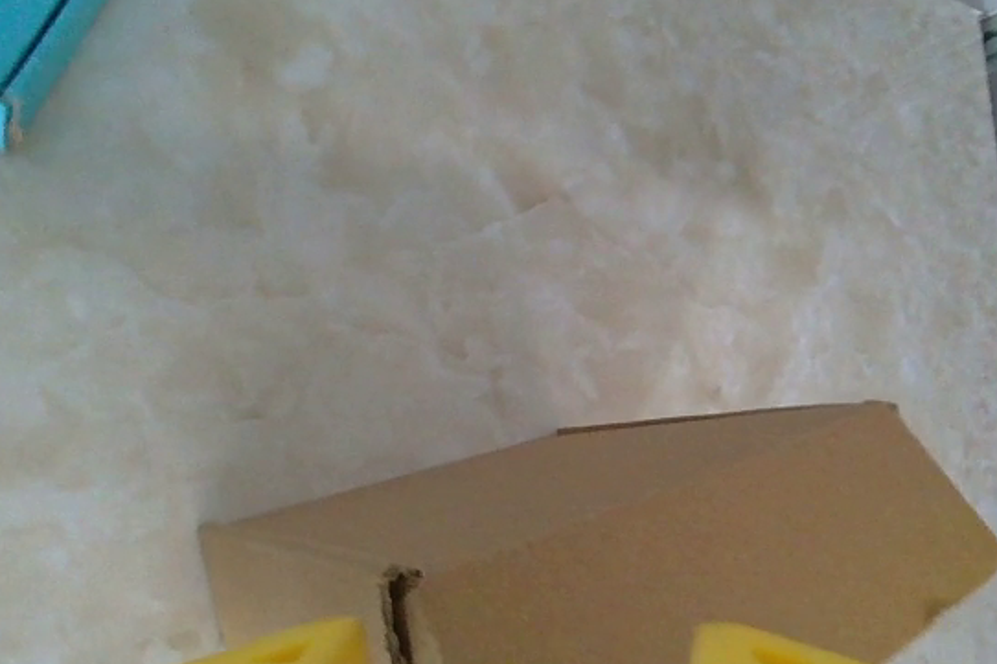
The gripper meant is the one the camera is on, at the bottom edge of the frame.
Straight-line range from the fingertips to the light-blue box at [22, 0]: two hundred twenty-nine millimetres.
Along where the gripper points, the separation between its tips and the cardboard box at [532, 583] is twenty-seven millimetres.
